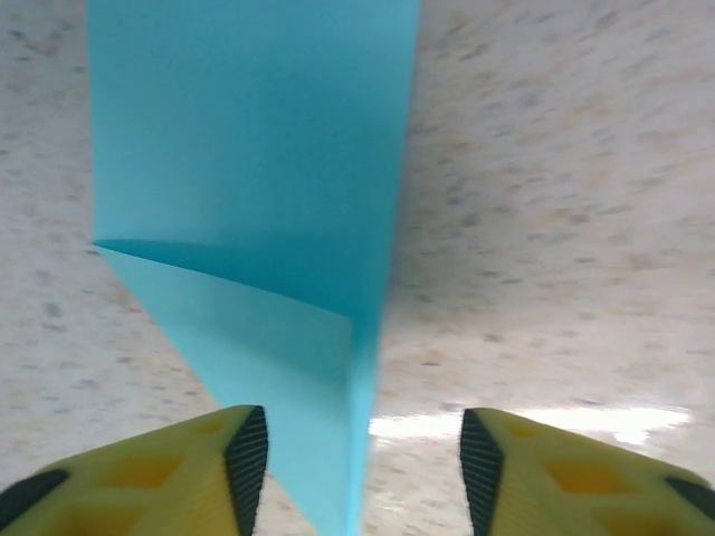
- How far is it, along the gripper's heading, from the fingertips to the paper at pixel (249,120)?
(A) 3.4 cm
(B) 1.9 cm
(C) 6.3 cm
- (C) 6.3 cm
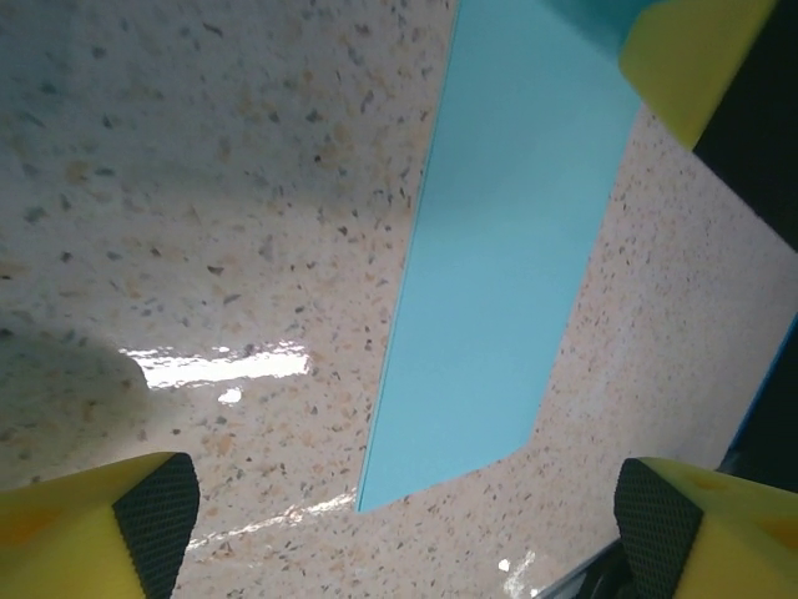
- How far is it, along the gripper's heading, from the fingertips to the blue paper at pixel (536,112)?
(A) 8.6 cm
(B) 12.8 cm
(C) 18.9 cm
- (A) 8.6 cm
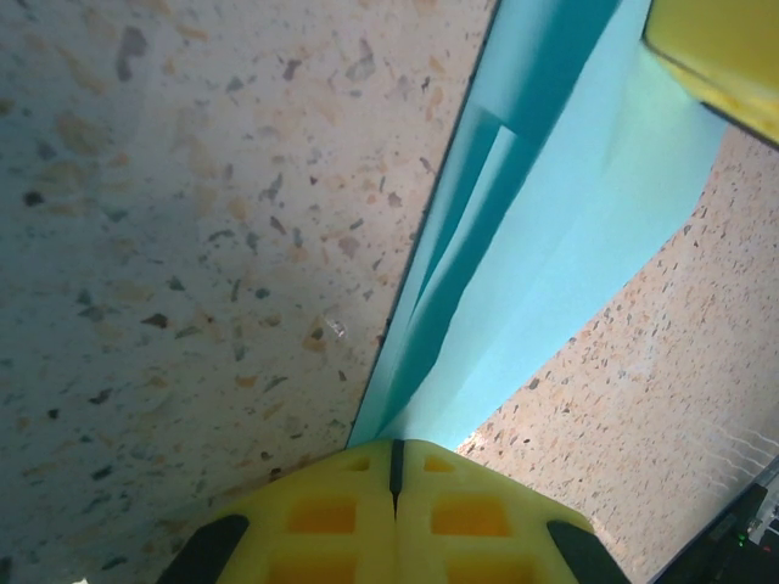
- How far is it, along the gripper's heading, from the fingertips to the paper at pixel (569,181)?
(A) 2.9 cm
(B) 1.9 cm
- (A) 2.9 cm
